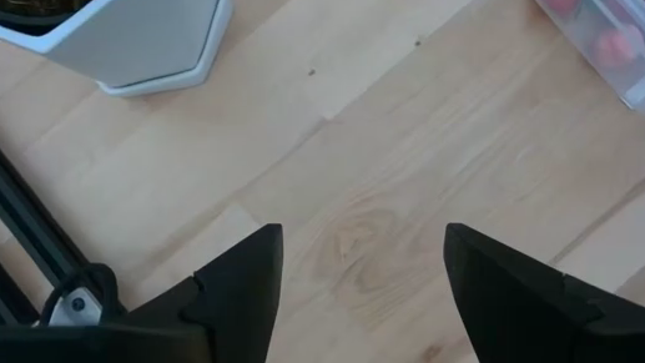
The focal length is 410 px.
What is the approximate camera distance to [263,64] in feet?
1.031

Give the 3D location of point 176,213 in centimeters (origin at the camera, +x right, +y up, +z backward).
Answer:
(-11.3, -2.5, -31.4)

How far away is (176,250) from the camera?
0.313 meters

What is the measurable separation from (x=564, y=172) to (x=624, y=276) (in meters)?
0.088

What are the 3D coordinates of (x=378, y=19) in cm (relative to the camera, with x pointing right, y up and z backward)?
(4.4, 12.6, -31.1)

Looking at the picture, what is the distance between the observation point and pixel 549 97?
0.302 meters

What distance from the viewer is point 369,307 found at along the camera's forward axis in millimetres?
303

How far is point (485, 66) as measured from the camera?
0.305 meters

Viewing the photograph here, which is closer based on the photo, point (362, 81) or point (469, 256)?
point (469, 256)

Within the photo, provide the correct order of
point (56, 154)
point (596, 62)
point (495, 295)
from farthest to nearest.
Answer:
point (56, 154) > point (596, 62) > point (495, 295)

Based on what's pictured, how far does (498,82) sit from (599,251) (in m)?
0.147

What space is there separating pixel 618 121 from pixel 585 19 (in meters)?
0.087

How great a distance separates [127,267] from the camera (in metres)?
0.314

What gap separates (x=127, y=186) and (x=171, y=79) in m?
0.091

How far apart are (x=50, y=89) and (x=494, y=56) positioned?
35.1 centimetres

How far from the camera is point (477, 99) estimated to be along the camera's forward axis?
0.305 meters

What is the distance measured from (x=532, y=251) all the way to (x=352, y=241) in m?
0.134

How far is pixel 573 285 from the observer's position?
69 mm

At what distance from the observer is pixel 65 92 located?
0.322 m

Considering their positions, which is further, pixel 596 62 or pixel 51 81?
pixel 51 81

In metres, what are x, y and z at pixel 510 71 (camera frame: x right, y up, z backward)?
(0.144, 0.084, -0.304)

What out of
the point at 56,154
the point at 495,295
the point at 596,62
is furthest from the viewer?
the point at 56,154

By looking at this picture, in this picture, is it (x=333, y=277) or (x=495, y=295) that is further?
(x=333, y=277)
